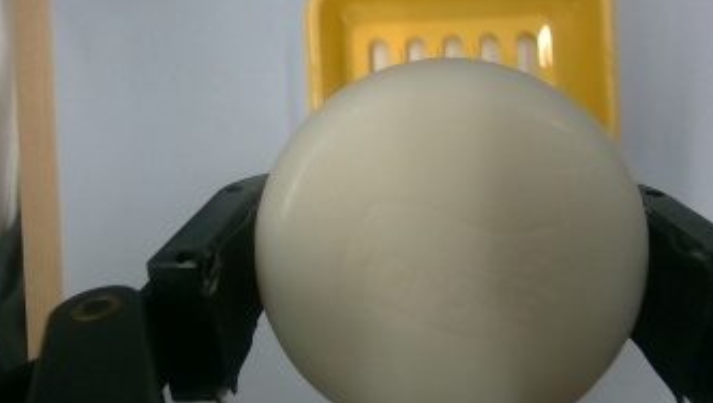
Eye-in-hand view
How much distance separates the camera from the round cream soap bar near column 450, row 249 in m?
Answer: about 0.072 m
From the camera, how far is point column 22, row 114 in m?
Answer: about 0.251 m
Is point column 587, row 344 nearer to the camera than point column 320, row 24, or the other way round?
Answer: point column 587, row 344
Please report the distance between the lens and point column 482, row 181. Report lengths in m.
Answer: about 0.071 m
